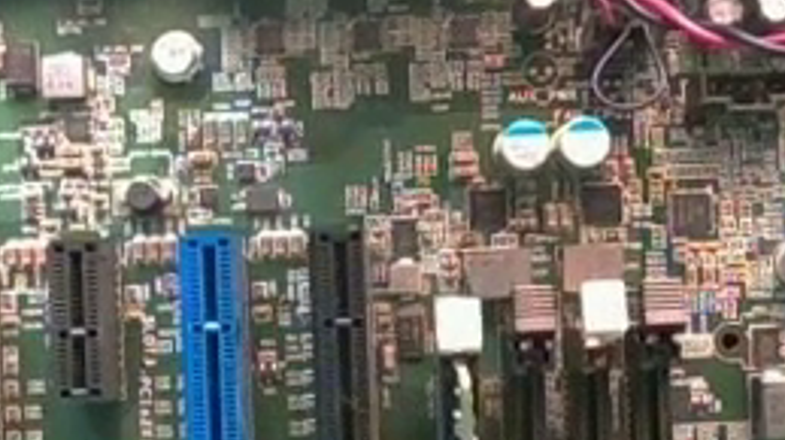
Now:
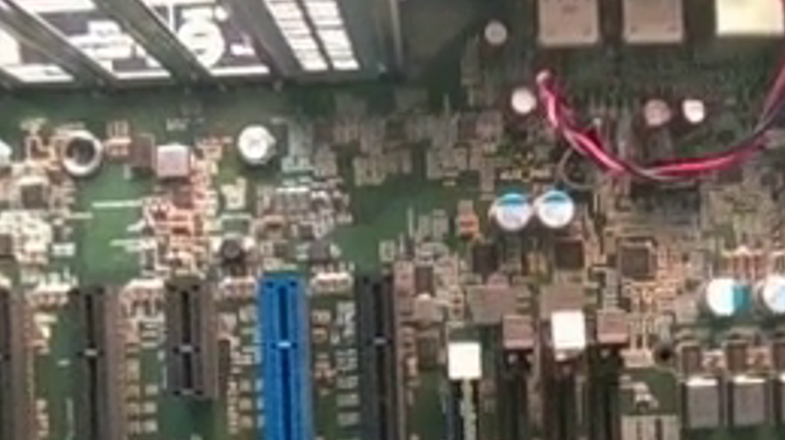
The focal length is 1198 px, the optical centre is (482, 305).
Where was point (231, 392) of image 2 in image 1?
[144, 392]
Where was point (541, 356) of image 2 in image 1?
[564, 341]
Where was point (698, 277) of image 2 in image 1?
[776, 236]
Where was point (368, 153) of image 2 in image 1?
[329, 66]
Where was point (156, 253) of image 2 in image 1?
[41, 202]
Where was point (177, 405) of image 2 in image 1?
[68, 408]
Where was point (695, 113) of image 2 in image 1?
[777, 10]
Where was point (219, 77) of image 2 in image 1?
out of view
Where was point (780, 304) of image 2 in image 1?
out of view
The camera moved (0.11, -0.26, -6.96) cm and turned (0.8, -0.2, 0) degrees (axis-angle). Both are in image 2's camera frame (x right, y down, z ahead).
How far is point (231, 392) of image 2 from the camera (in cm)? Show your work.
Match in image 1: (144, 392)
Lens distortion: small
With the camera's turn undone = (144, 392) rotated by (-0.8, 0.2, 0) degrees = (148, 409)
Parallax in x = 148 - 231 = -83 px
Pixels from centre = 148 - 482 = -334 px
Depth = (focal length × move right - pixels from centre × move ahead) / parallax = (1198 × 0.11 - (-334) × (-6.96)) / (-83) = (131.78 - 2324.64) / (-83) = -2192.86 / (-83) = 26.4 cm
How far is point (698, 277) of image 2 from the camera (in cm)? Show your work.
Match in image 1: (776, 236)
Lens distortion: small
With the camera's turn undone = (776, 236) rotated by (-0.8, 0.2, 0) degrees = (780, 253)
Parallax in x = 780 - 698 = 82 px
Pixels from centre = 780 - 482 = 298 px
Depth = (focal length × move right - pixels from centre × move ahead) / parallax = (1198 × 0.11 - 298 × (-6.96)) / 82 = (131.78 - (-2074.08)) / 82 = 2205.86 / 82 = 26.9 cm
